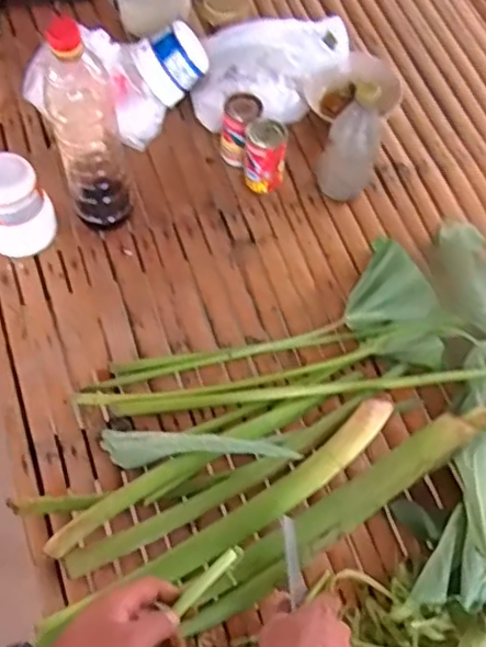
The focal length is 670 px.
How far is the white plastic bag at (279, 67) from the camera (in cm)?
95.7
